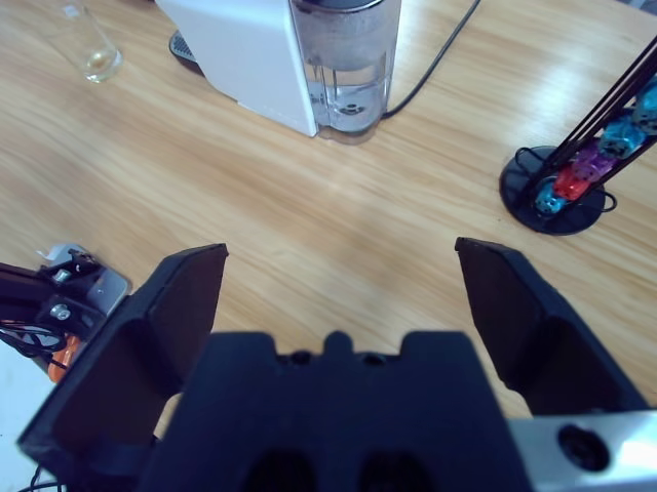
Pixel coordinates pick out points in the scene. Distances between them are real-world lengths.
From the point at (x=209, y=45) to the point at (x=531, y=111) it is 38.9 cm.
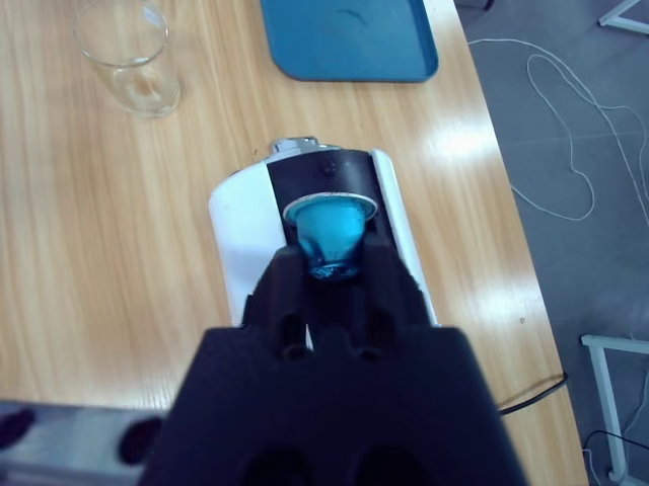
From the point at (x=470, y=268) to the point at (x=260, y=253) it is 35.9 cm.
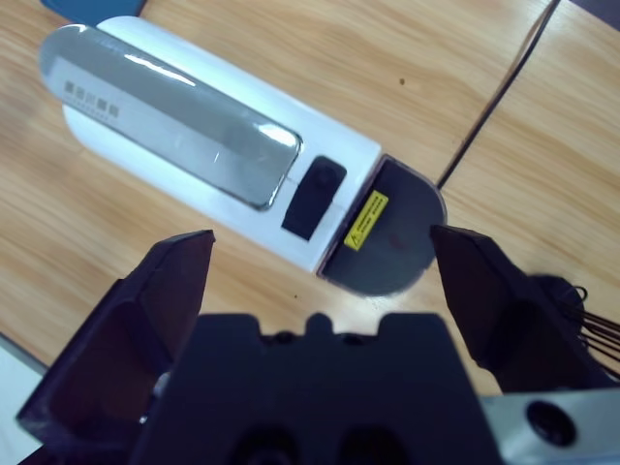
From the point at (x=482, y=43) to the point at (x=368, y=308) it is 36.0 cm.
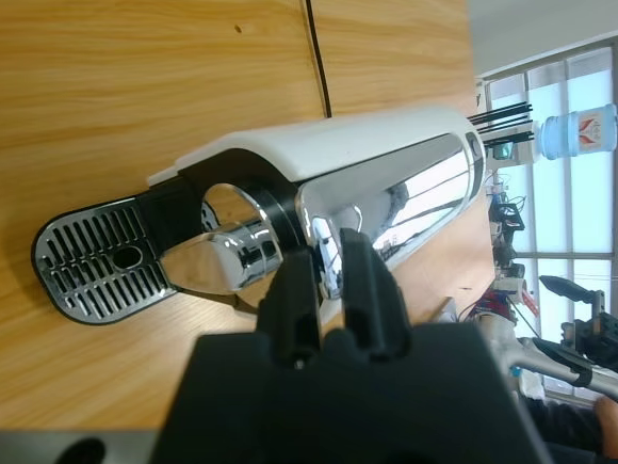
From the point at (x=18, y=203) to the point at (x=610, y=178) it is 390.1 cm.
